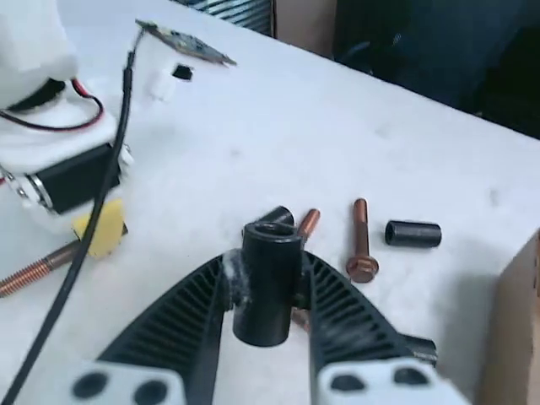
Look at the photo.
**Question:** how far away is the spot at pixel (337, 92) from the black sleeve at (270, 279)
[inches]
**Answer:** 14.3 in

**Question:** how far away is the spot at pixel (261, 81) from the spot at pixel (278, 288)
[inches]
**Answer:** 14.0 in

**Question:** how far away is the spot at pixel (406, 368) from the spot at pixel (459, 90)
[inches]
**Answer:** 19.5 in

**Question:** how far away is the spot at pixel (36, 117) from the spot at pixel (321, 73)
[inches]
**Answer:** 13.8 in

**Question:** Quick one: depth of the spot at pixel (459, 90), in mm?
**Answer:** 492 mm

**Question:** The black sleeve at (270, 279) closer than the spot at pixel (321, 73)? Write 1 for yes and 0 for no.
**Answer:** 1

